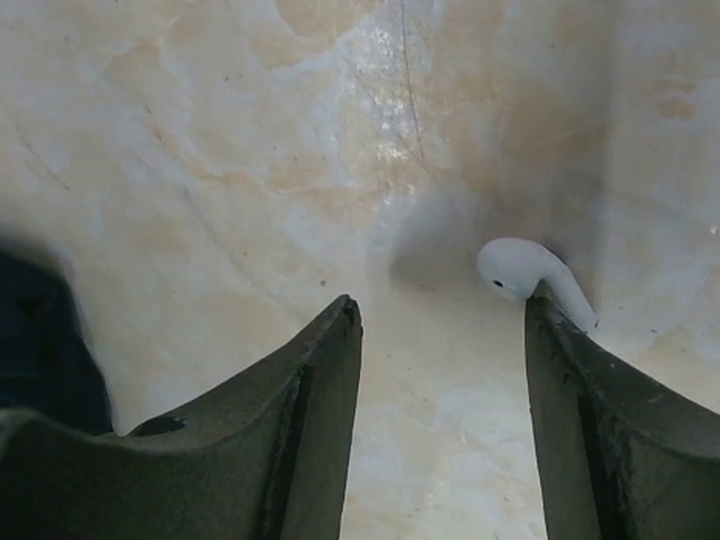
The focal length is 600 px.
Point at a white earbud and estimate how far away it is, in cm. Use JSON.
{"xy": [513, 265], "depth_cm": 14.6}
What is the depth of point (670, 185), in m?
0.13
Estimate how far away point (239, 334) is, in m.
0.19
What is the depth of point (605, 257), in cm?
13.9
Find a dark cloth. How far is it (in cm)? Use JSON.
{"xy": [13, 351], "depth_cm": 19.8}
